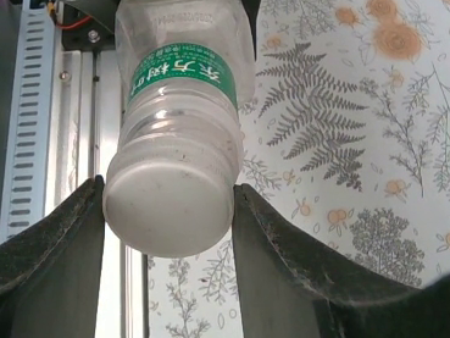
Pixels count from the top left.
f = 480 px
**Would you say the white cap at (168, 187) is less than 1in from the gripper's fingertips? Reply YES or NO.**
YES

